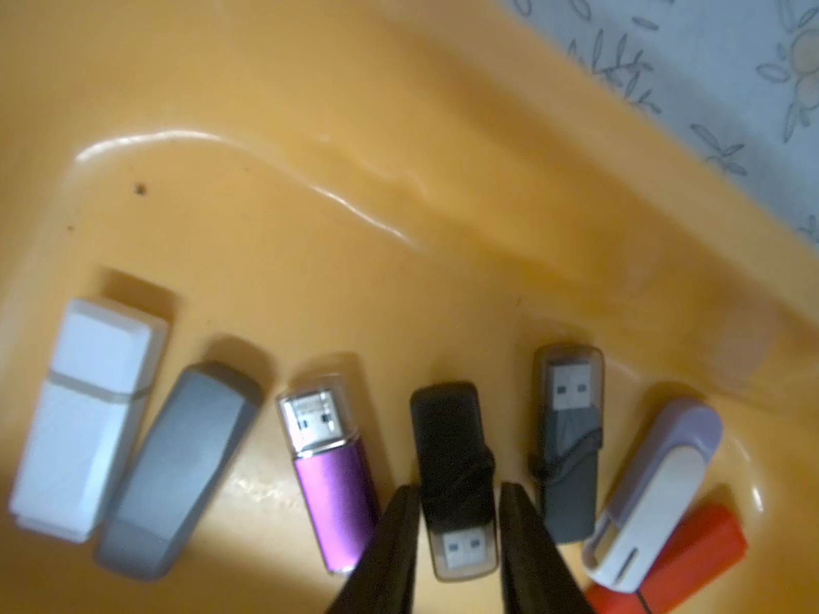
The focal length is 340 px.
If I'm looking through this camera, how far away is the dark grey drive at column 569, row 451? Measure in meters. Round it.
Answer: roughly 0.10 meters
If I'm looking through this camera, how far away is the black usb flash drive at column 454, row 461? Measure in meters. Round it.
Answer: roughly 0.09 meters
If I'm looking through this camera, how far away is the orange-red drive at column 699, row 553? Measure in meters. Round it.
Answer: roughly 0.11 meters
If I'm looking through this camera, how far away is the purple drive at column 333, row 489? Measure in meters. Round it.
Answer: roughly 0.09 meters
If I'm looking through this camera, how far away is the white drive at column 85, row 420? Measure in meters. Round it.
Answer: roughly 0.08 meters
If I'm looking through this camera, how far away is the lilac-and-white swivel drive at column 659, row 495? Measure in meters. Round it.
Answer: roughly 0.10 meters
